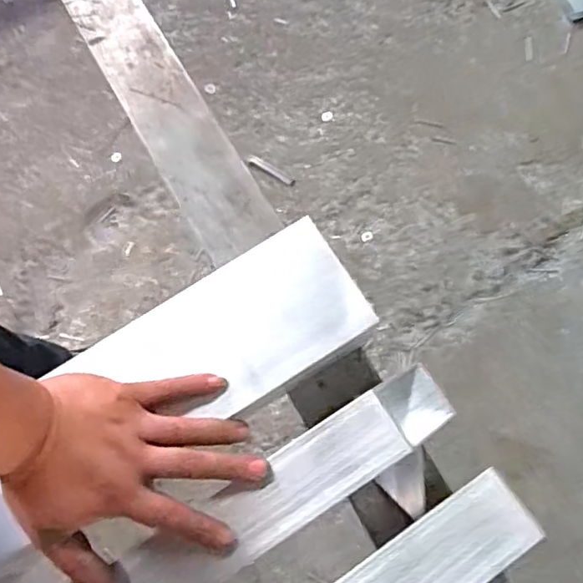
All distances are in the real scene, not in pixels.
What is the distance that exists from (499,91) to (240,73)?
1.604 ft

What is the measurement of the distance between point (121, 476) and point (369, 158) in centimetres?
80.1

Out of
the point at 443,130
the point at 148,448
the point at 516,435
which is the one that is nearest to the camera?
the point at 148,448

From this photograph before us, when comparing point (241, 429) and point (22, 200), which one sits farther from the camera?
point (22, 200)

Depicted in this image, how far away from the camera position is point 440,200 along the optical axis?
1032 mm

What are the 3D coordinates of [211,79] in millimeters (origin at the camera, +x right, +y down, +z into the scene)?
(-153, -405, 1103)

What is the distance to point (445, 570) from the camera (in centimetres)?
36.8

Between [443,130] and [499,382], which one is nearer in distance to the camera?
[499,382]

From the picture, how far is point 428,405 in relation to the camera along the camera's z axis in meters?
0.46

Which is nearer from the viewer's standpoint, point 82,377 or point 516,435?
point 82,377

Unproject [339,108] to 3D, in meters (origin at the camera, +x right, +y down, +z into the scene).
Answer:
(0.090, -0.346, 1.093)

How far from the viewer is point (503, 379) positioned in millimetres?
967

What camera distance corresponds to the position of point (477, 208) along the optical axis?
1.03 meters

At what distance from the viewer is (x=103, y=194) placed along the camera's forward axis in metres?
1.07

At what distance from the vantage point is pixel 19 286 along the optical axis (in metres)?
1.04

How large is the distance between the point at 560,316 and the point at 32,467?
860mm

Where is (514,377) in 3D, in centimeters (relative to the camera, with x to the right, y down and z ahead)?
(36.4, 14.0, 96.4)

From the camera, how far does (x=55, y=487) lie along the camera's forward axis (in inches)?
14.85

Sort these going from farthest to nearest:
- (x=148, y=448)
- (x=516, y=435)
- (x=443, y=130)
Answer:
1. (x=443, y=130)
2. (x=516, y=435)
3. (x=148, y=448)

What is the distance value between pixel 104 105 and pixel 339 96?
1.503ft

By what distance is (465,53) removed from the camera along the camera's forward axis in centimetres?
111.6

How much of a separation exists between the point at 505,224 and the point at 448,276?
0.464 ft

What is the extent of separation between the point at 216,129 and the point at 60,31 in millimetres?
762
